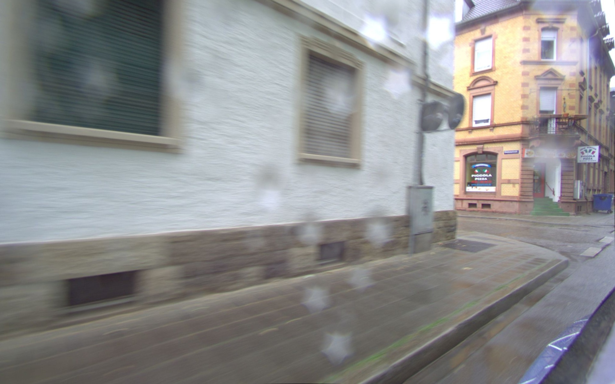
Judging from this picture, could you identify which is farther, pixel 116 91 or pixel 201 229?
pixel 201 229

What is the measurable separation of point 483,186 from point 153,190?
67.3ft

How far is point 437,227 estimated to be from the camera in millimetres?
7870

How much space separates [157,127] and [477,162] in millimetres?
22624

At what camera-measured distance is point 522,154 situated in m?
17.9

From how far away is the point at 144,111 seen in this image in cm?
341

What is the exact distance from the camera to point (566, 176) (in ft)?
58.3

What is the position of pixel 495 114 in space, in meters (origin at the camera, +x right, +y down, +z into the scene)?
(11.38, -4.21, 18.88)

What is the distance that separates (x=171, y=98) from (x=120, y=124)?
0.57m

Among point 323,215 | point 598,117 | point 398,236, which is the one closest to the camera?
point 323,215

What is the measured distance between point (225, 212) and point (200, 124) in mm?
1063

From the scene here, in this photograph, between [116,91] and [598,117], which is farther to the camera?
[598,117]

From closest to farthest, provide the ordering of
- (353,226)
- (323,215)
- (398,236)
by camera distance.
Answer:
(323,215)
(353,226)
(398,236)

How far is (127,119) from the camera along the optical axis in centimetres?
332

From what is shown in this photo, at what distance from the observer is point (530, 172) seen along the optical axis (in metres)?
17.8

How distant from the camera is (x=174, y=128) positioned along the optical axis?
3486mm

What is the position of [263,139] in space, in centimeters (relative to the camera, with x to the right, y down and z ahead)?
(-54, -63, 429)

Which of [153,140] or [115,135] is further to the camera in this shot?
[153,140]

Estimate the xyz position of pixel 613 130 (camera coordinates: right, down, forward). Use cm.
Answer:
(2706, -485, 2774)

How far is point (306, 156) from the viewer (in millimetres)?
4690

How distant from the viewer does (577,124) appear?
57.2ft

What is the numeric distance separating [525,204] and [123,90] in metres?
20.4

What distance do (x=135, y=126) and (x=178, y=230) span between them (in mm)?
1166
